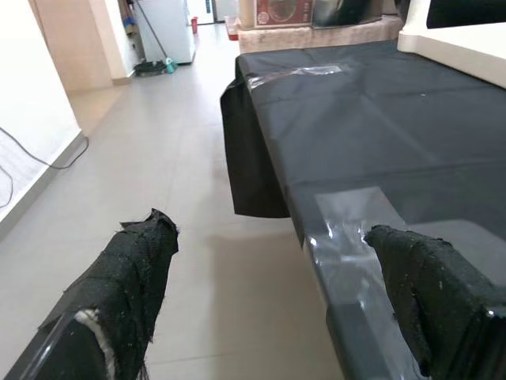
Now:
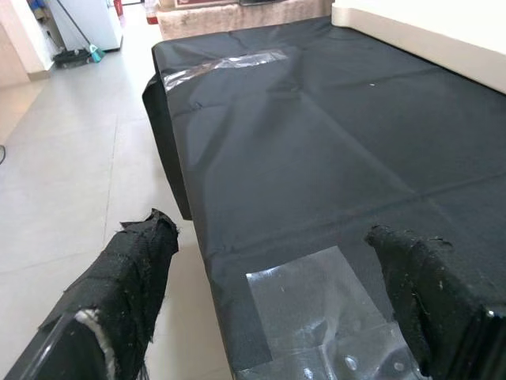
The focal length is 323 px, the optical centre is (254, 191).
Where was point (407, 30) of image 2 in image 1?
[464, 53]
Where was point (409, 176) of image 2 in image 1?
[445, 157]
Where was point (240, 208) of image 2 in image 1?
[311, 165]
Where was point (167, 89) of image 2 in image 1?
[251, 87]
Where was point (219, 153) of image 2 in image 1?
[294, 131]
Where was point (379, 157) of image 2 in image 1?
[423, 143]
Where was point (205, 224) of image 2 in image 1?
[284, 172]
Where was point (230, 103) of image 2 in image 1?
[303, 99]
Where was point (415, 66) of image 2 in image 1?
[467, 83]
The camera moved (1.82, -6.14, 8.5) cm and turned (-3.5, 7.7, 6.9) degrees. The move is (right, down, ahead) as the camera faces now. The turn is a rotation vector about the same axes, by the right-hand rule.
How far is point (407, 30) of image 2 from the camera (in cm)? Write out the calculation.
Match in image 1: (464, 53)
Lens distortion: small
With the camera's turn undone = (464, 53) rotated by (3.5, -7.7, -6.9) degrees = (394, 19)
Parallax in x = 394 - 407 = -13 px
Pixels from centre = 394 - 254 = 140 px
Depth = (focal length · move right - pixels from centre · move ahead) / parallax = (323 · 1.82 - 140 · 8.5) / (-13) = (587.86 - 1190) / (-13) = -602.14 / (-13) = 46.3 cm
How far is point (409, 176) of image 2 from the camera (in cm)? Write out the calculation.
Match in image 1: (445, 157)
Lens distortion: small
With the camera's turn undone = (445, 157) rotated by (3.5, -7.7, -6.9) degrees = (386, 121)
Parallax in y = 121 - 176 = -55 px
Pixels from centre = 121 - 191 = -70 px
Depth = (focal length · move down - pixels from centre · move ahead) / parallax = (323 · (-6.14) - (-70) · 8.5) / (-55) = (-1983.22 - (-595)) / (-55) = -1388.22 / (-55) = 25.2 cm
